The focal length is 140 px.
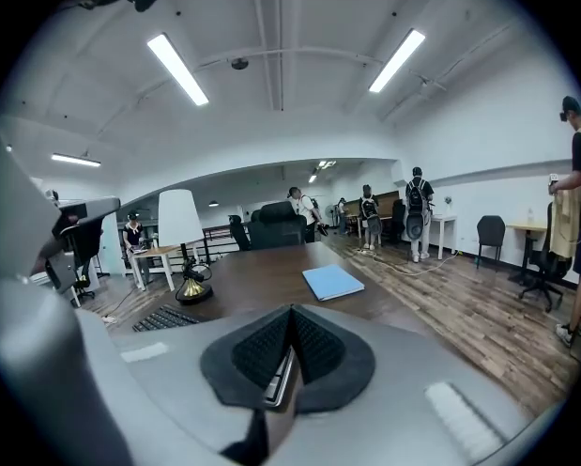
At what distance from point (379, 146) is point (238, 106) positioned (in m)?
3.55

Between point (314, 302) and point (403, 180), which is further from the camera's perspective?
point (403, 180)

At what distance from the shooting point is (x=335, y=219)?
5887 millimetres

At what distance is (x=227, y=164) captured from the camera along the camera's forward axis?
2.81 meters

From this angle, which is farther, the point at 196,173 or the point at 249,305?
the point at 196,173

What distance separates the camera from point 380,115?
8.913 feet

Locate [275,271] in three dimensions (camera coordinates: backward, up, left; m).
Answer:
(-0.675, -0.190, 0.073)

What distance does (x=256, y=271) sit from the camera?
2.350ft

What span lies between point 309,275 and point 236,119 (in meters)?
3.73

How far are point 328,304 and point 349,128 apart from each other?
3.91m

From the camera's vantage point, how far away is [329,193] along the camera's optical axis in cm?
571.4

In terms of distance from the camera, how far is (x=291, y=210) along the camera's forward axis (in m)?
1.29

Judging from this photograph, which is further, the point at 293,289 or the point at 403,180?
the point at 403,180

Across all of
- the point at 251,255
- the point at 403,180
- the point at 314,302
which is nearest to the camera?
the point at 314,302

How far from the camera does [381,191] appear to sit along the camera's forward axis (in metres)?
4.34

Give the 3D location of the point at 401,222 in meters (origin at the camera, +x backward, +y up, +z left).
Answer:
(-3.464, 0.316, -3.191)

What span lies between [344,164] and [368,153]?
2.75 metres

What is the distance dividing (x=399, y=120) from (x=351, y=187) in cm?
319.3

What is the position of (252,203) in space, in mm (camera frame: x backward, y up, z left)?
(-5490, 1182, 1499)

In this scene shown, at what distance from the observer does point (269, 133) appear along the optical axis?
2766 mm

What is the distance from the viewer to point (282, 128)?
2.76 meters

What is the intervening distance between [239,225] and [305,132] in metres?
2.49

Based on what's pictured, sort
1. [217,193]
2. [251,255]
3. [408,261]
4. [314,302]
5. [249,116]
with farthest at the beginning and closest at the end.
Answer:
[217,193], [249,116], [408,261], [251,255], [314,302]
